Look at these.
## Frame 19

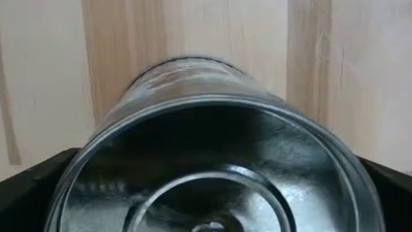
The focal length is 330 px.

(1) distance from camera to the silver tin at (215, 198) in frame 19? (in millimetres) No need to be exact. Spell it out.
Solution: seventy-eight millimetres
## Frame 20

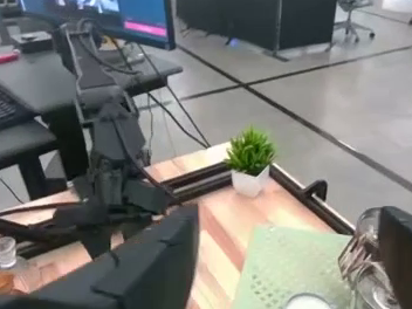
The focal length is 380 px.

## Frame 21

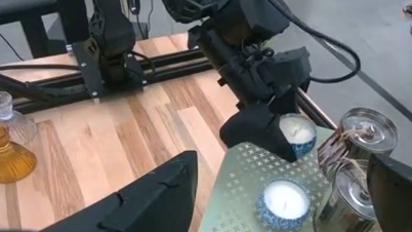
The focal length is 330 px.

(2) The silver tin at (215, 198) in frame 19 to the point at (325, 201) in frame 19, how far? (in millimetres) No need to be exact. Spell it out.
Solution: twenty-seven millimetres
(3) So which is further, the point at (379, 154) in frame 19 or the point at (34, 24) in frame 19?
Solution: the point at (379, 154) in frame 19
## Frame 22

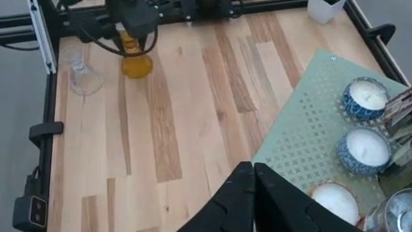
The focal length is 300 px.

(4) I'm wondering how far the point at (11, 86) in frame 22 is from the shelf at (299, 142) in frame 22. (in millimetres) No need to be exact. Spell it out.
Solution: one thousand eight hundred seven millimetres
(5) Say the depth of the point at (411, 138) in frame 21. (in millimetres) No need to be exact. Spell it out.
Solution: one thousand nine hundred twenty-three millimetres
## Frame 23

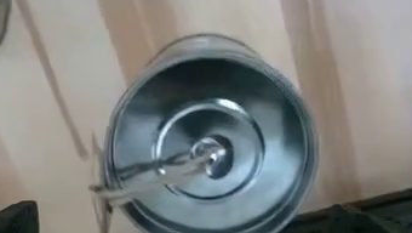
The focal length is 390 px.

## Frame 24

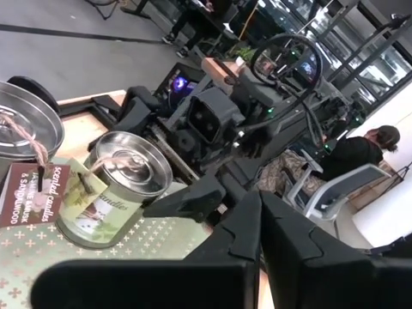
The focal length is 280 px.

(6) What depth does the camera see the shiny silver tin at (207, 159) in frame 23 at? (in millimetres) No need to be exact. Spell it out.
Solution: one hundred forty-one millimetres
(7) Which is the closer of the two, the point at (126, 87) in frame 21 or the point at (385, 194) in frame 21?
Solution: the point at (385, 194) in frame 21
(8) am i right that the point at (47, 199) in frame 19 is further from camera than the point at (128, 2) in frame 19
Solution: nope
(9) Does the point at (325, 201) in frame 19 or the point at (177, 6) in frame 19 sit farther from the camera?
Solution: the point at (177, 6) in frame 19
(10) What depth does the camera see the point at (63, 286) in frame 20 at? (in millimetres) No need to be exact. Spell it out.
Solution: sixty-five millimetres
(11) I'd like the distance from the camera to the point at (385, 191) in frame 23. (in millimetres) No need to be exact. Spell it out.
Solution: two hundred forty-one millimetres
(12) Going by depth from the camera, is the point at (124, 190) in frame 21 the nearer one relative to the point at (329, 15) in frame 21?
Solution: yep
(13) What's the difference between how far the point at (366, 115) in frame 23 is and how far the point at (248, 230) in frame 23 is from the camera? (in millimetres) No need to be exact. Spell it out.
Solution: seventy-nine millimetres
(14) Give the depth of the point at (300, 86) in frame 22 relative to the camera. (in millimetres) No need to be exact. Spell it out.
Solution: four hundred fifty-seven millimetres
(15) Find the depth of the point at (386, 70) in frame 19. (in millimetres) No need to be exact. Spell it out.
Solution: one hundred fifty-nine millimetres
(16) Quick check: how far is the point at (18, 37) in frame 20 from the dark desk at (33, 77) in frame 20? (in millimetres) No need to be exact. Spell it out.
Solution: three hundred twenty-four millimetres
